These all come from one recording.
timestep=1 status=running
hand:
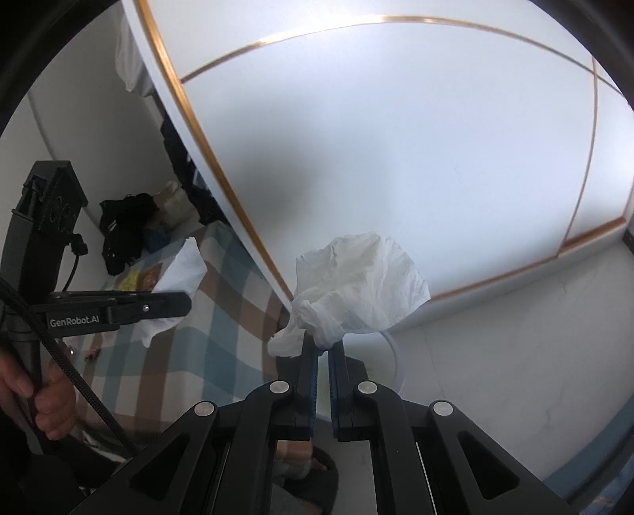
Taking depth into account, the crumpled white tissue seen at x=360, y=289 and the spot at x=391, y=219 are 11 inches apart.
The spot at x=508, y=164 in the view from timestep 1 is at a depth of 11 inches.
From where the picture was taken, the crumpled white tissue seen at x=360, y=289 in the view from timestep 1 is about 4 inches away.
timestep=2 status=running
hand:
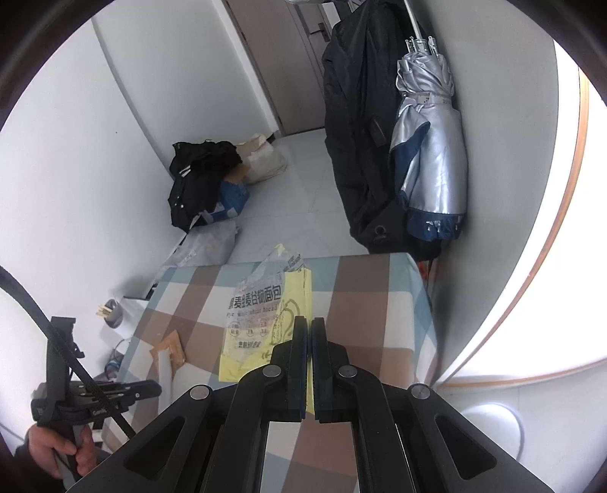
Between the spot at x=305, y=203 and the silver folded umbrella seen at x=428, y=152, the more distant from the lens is the spot at x=305, y=203.
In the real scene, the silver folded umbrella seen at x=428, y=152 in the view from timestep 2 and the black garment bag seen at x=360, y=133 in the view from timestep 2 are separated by 4 inches, point to point.
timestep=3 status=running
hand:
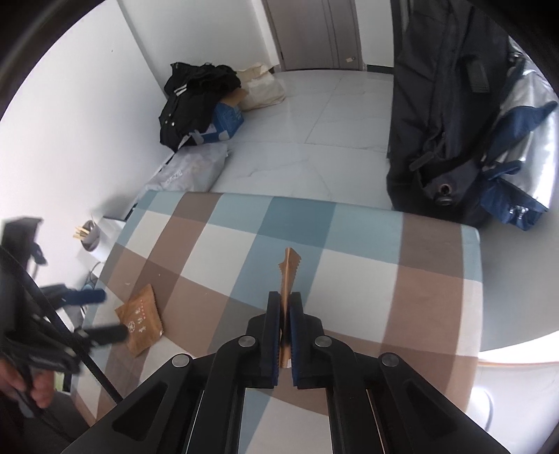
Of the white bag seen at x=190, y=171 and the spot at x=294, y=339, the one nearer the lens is the spot at x=294, y=339.
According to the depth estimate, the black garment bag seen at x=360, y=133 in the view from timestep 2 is 10 inches from the camera.
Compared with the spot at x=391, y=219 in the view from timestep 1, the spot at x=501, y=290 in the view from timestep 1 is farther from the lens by 7 inches.
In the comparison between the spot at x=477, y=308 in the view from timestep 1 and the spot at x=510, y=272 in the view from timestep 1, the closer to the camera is the spot at x=510, y=272 in the view from timestep 1.
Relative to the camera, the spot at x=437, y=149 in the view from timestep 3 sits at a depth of 7 inches.
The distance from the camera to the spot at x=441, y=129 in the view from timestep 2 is 6 inches.
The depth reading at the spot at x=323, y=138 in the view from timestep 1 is 10 inches.
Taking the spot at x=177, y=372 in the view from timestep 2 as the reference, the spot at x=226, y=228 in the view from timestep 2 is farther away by 34 inches.
